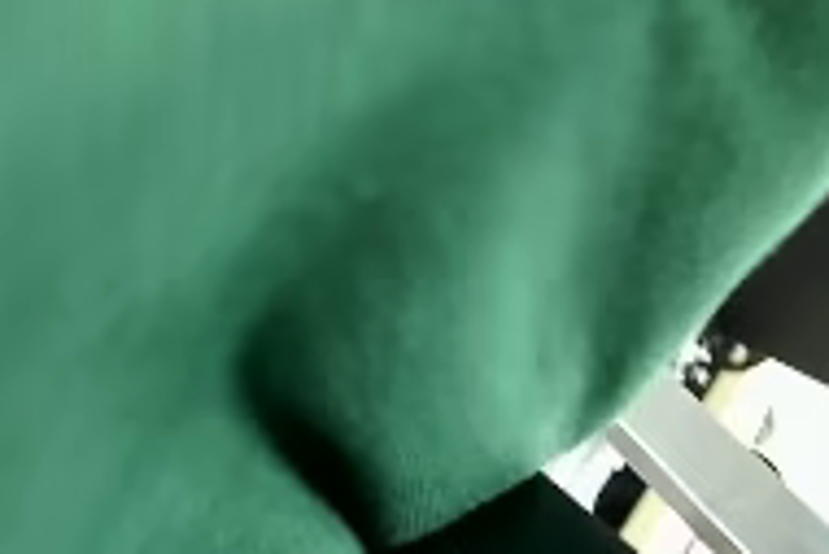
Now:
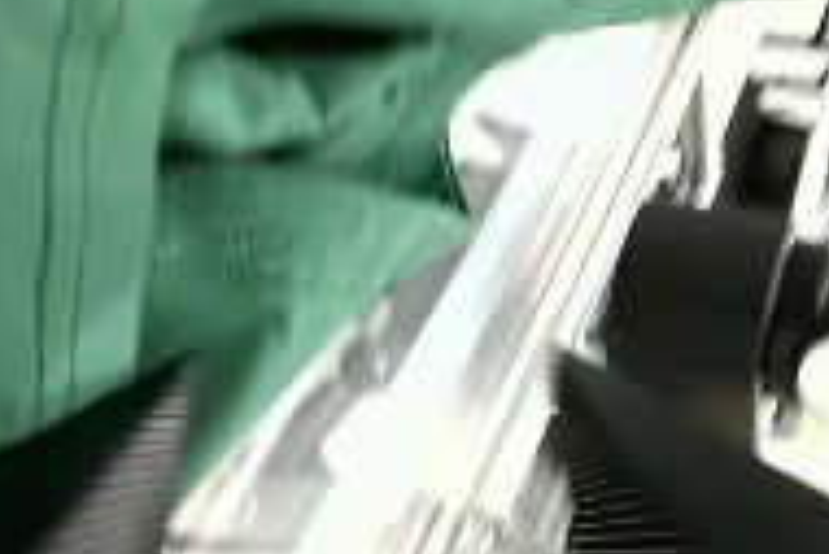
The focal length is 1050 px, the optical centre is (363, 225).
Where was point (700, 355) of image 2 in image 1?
out of view
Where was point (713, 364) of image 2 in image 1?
out of view
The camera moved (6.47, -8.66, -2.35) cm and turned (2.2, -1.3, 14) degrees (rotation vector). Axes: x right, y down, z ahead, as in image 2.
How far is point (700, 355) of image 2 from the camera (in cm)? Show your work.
Same point in image 1: out of view, so can't triangulate
Depth by eye ≈ 48.0 cm
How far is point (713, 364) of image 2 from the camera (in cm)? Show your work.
Same point in image 1: out of view, so can't triangulate
Depth by eye ≈ 47.8 cm
